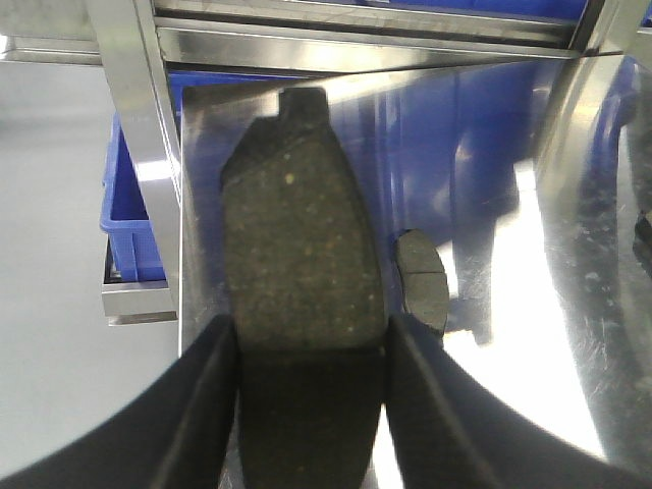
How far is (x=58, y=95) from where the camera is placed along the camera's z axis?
2.121 m

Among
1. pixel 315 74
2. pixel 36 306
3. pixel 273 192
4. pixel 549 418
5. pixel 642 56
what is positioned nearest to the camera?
pixel 273 192

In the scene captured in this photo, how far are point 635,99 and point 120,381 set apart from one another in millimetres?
1170

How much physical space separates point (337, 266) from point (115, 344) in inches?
51.78

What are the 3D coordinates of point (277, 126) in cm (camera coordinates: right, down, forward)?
(-0.8, -2.1, 10.8)

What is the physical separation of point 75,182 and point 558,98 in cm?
157.2

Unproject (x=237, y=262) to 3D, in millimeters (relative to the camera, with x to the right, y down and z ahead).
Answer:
(-16, 8, 105)

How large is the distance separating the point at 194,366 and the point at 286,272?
0.026 metres

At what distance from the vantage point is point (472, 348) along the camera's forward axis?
0.361m

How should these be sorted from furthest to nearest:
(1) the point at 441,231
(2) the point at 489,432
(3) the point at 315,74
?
(3) the point at 315,74, (1) the point at 441,231, (2) the point at 489,432

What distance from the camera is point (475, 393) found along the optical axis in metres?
0.082

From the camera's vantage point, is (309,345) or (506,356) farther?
(506,356)

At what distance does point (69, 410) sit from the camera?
3.806 feet

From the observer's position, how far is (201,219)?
1.467 feet

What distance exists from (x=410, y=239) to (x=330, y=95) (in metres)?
0.241

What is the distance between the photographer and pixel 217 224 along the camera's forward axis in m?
0.443

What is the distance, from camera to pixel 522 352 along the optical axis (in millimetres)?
360

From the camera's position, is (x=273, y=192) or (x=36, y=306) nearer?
(x=273, y=192)

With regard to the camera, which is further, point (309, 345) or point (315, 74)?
point (315, 74)

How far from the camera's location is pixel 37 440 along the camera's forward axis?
1.108m

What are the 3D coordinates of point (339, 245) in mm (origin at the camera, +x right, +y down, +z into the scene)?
(6, 5, 104)

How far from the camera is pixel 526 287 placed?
40.1 centimetres

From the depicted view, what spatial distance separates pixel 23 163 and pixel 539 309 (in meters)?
1.867
